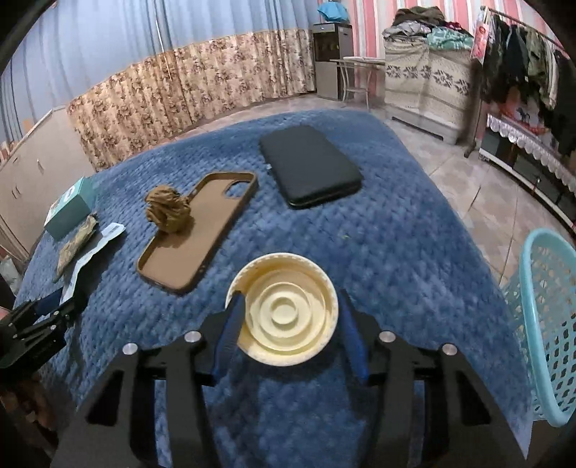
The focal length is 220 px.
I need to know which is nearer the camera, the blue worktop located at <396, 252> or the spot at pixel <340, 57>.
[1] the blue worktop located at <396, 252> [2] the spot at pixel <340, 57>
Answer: 1
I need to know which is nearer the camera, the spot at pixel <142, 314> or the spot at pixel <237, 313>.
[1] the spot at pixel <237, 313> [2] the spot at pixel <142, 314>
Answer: 1
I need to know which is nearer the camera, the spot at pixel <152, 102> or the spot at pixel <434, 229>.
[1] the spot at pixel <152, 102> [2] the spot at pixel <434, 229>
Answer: 2
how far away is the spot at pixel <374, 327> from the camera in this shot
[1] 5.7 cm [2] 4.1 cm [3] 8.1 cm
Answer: 3
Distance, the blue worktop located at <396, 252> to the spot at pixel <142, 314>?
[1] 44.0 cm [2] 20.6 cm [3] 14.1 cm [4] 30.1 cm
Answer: 2
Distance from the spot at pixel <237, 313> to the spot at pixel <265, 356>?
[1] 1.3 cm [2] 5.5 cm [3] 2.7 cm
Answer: 3
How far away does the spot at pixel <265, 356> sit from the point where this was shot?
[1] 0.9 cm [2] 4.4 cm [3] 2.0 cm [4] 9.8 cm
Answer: 4
